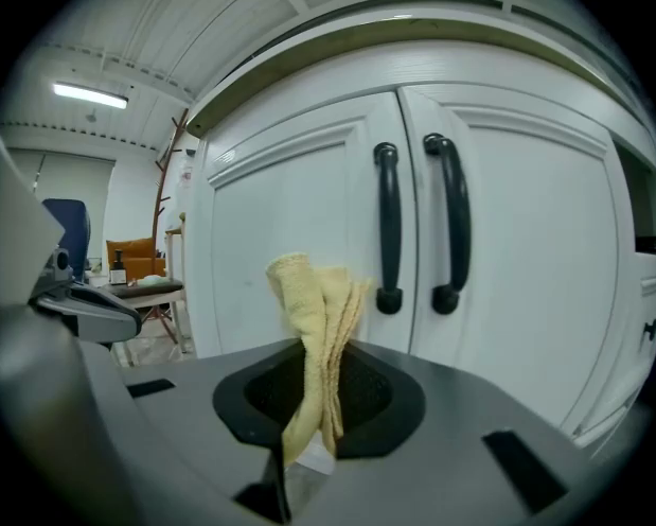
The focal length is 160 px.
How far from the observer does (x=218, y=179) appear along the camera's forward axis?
0.183 metres

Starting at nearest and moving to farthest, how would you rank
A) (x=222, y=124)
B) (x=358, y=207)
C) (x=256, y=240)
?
(x=358, y=207), (x=256, y=240), (x=222, y=124)

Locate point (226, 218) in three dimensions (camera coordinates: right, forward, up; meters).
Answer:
(-0.130, 0.181, 0.056)

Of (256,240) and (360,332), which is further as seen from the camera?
(256,240)

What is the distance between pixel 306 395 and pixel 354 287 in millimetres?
80

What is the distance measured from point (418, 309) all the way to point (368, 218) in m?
0.074

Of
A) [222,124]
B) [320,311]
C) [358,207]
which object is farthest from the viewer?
[222,124]

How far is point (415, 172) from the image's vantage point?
0.096 m

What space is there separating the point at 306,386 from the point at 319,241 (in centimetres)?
10.8

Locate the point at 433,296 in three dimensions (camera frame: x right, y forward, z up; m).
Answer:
(0.069, 0.093, -0.022)

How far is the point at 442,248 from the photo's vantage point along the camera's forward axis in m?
0.092

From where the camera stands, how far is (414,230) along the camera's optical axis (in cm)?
10.1

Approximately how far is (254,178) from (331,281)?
5.88 inches

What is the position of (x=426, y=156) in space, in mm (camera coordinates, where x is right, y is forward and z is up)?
(71, 91, 76)

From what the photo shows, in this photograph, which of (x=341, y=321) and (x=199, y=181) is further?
(x=199, y=181)

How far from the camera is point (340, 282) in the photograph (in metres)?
0.097

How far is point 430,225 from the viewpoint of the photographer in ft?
0.311

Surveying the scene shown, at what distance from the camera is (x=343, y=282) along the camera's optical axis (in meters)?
0.098

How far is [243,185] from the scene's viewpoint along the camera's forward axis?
16.7cm

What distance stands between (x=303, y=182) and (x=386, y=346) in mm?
154

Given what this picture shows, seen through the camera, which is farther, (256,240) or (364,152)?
(256,240)

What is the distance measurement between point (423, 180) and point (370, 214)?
4.5 cm

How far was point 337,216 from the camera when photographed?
124 millimetres
